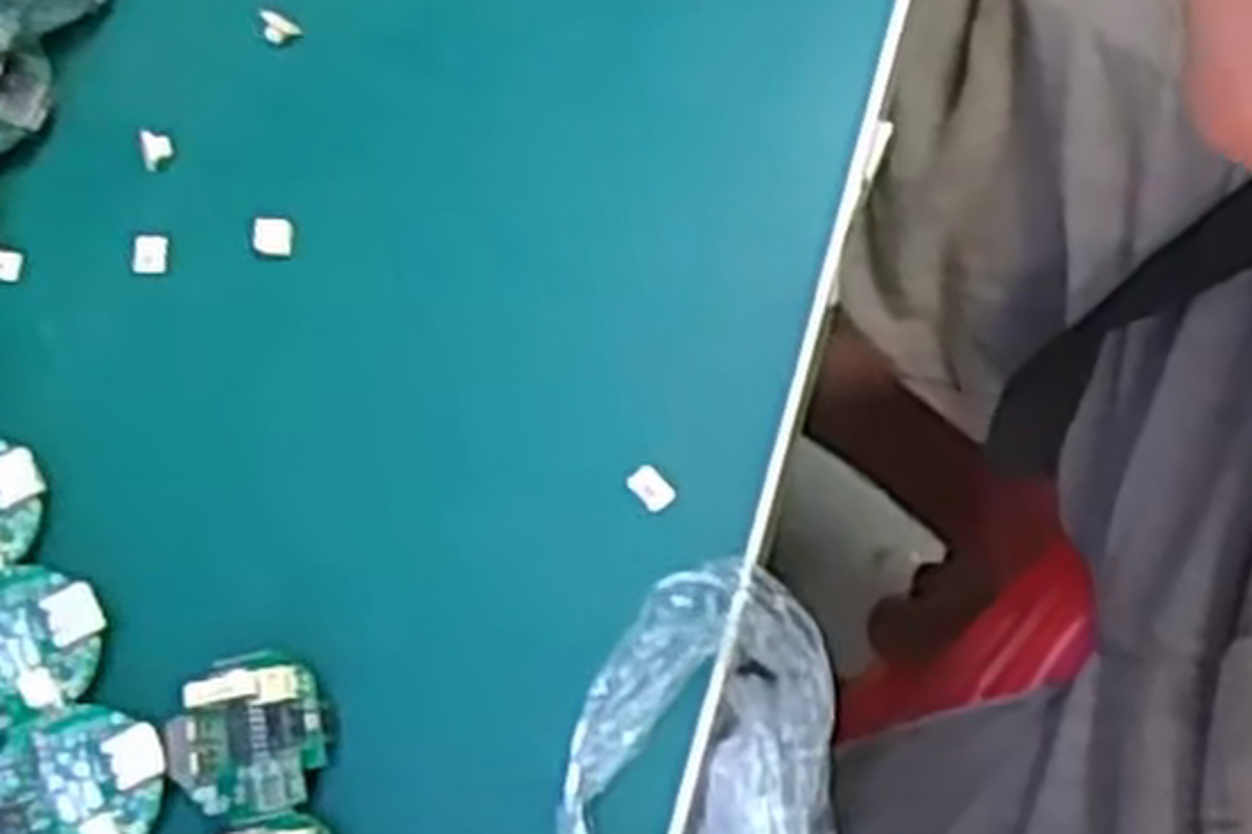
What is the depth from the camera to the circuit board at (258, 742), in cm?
25.8
